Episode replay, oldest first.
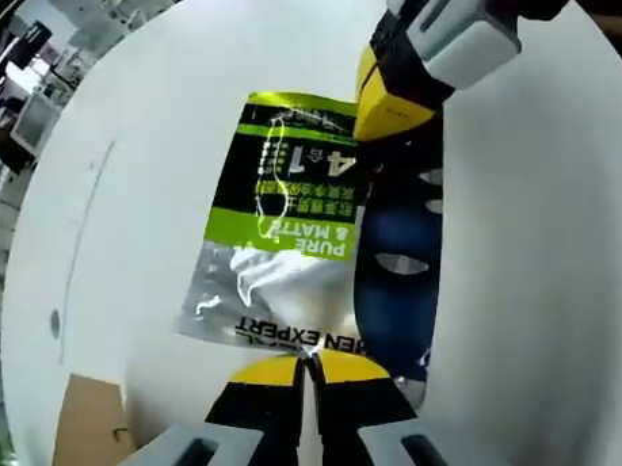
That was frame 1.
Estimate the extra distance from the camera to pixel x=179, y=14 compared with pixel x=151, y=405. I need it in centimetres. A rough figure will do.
24
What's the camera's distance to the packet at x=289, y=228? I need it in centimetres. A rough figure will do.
14
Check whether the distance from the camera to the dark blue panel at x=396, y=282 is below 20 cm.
yes
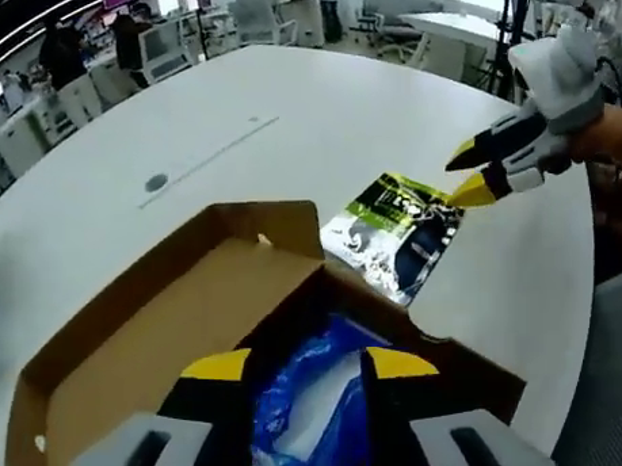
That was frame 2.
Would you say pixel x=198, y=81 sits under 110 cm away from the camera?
yes
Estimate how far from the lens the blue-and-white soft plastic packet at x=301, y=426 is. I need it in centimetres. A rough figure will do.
14
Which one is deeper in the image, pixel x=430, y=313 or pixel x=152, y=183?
pixel x=152, y=183
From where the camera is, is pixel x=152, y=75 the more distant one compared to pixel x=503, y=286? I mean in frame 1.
yes
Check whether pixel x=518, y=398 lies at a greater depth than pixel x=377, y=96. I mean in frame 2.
no
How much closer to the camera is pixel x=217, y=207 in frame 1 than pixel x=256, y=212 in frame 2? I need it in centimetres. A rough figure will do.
7
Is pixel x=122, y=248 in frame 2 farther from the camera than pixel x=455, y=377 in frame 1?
yes
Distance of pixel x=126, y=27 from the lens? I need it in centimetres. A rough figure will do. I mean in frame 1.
154
